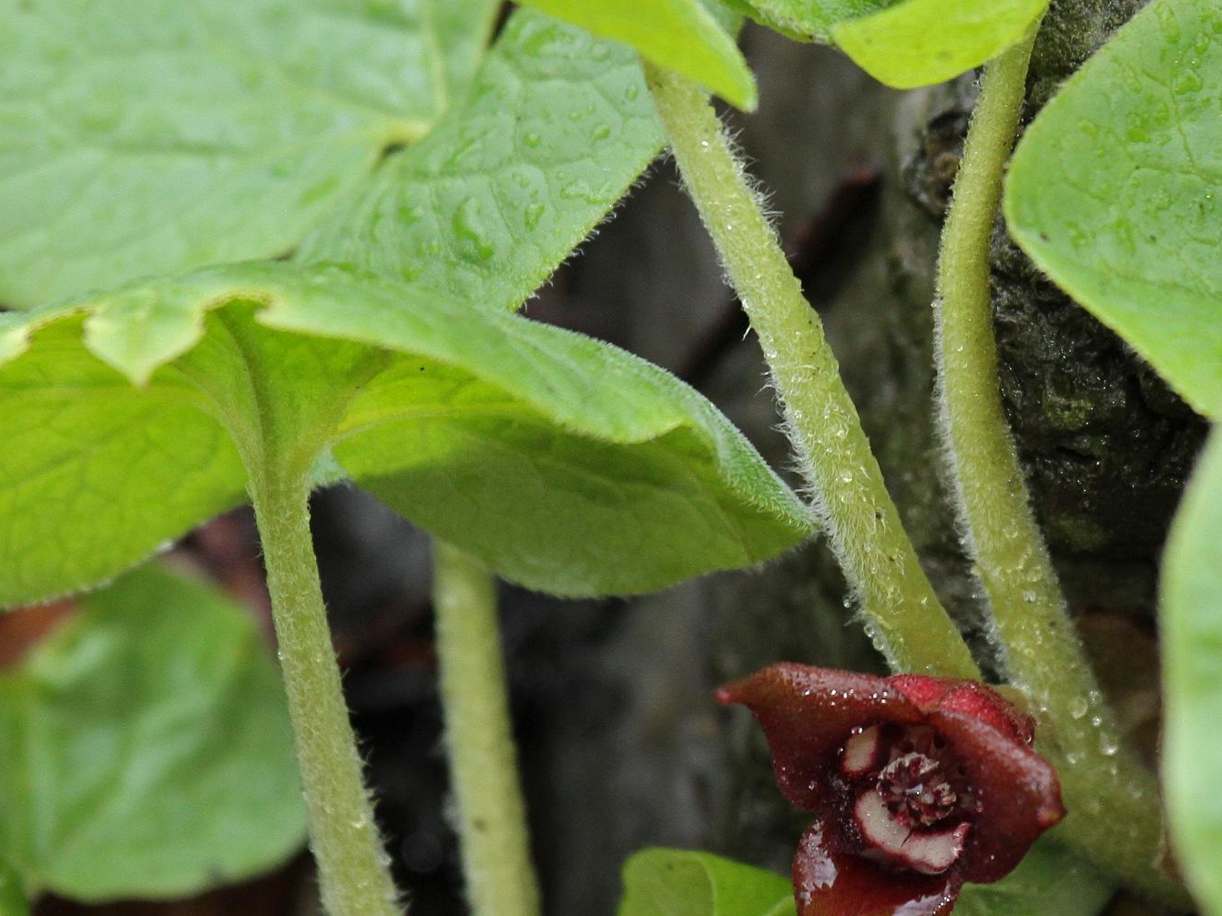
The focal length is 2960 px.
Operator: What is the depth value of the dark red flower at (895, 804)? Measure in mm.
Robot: 226 mm
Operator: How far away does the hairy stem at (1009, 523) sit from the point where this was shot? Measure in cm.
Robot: 23.3 cm
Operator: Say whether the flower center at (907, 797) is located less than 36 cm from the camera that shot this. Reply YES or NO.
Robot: YES
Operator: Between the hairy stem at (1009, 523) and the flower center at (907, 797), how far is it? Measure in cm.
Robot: 2.3 cm
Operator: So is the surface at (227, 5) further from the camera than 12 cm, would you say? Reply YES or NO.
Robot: YES
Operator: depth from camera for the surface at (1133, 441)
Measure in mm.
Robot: 242 mm
